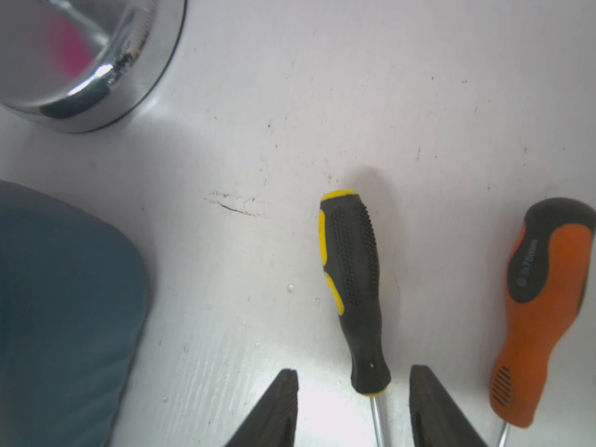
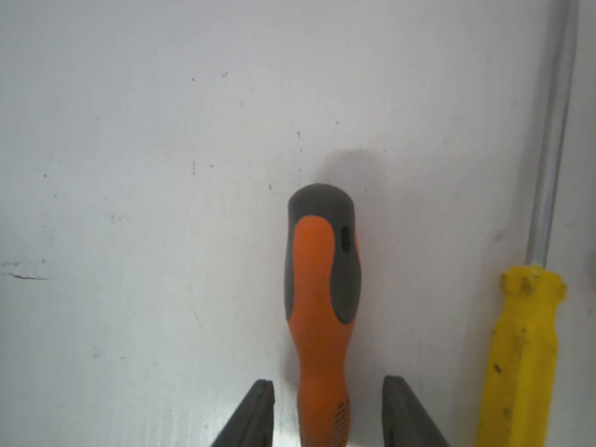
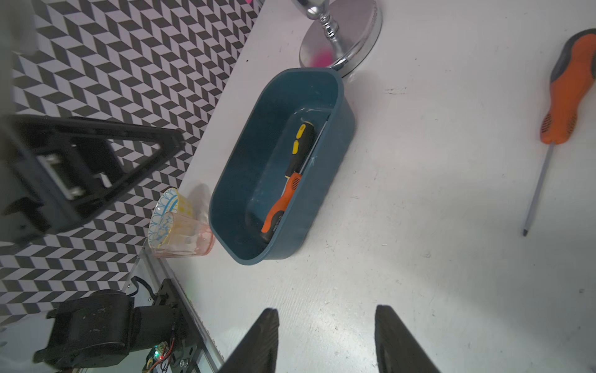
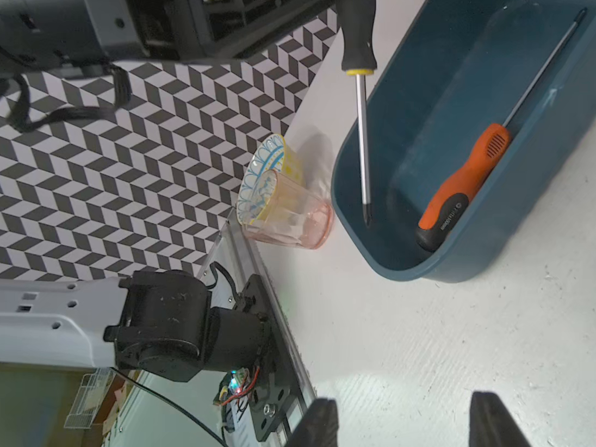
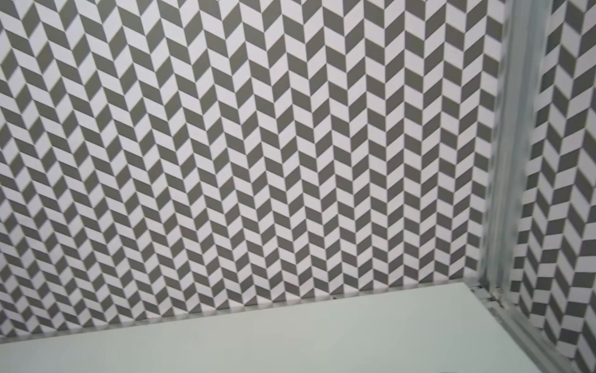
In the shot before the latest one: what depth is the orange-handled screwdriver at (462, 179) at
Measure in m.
I'd say 0.243 metres.

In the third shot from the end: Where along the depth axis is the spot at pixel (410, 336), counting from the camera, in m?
About 0.072 metres.

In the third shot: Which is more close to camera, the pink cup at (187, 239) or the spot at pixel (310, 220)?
The spot at pixel (310, 220) is nearer.

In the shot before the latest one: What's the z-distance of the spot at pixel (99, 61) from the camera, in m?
I'd estimate 0.176 metres.

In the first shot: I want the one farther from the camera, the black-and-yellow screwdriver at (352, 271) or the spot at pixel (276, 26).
The spot at pixel (276, 26) is further.

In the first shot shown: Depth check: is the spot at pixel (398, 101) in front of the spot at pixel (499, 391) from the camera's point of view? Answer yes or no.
No.

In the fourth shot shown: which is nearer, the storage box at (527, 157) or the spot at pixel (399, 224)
That's the storage box at (527, 157).

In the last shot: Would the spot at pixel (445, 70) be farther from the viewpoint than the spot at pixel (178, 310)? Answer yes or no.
No.

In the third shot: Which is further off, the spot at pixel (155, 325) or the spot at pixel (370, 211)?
The spot at pixel (155, 325) sits farther back.

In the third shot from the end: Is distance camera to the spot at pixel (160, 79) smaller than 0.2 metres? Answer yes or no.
No.

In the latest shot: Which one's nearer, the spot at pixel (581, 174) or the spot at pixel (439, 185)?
Looks like the spot at pixel (581, 174).

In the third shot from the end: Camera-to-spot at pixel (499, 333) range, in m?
I'd estimate 0.156 metres.

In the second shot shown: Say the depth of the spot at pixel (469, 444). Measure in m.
Maybe 0.090 metres.

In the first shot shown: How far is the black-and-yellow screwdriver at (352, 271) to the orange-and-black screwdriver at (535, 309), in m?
Looks like 0.071 metres.

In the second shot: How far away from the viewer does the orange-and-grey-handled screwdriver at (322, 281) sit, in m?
It's 0.083 metres away.

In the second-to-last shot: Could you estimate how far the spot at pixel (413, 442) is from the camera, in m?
0.243 metres or so.

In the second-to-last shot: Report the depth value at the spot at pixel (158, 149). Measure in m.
That's 0.596 metres.

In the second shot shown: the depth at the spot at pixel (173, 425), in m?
That's 0.118 metres.

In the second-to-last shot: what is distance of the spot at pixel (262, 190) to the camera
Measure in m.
Roughly 0.431 metres from the viewpoint.

